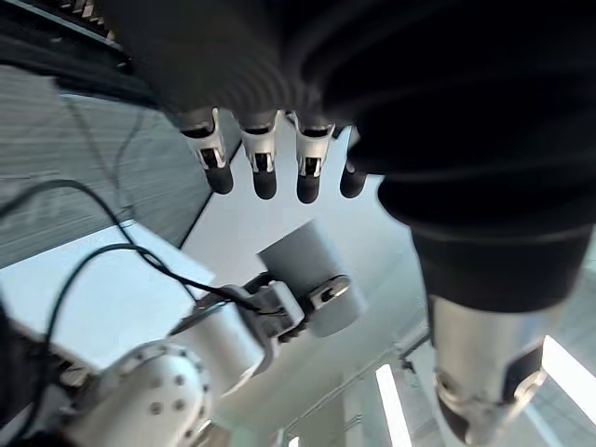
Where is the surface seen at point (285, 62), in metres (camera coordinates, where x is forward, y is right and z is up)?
(0.090, -0.007, 0.054)

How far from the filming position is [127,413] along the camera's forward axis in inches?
8.48

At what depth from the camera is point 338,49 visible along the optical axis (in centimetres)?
8.0

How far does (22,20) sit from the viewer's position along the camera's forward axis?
335mm

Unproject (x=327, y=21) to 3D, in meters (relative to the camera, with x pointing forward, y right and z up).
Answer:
(0.073, 0.005, 0.054)

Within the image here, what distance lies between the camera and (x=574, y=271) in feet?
0.373

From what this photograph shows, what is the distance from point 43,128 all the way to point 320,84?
1.259 metres

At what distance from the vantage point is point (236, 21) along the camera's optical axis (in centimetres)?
8.0

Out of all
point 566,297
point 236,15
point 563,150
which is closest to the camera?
point 563,150

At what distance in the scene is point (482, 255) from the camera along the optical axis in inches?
4.77

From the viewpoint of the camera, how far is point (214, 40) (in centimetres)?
8.7

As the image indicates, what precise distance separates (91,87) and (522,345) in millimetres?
556

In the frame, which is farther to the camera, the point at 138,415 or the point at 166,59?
the point at 138,415

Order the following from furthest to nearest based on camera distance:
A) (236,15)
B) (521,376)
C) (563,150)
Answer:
(521,376)
(236,15)
(563,150)

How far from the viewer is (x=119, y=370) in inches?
9.29

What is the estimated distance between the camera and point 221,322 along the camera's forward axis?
27.6 cm

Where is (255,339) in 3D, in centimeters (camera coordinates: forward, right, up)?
(30.1, -5.6, -11.7)

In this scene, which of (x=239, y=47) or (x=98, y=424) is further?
(x=98, y=424)

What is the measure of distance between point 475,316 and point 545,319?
32 millimetres

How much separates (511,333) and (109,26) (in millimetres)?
228

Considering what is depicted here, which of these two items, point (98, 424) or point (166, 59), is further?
point (98, 424)

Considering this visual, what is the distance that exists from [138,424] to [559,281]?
28.6 cm

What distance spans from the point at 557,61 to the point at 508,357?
0.633 feet
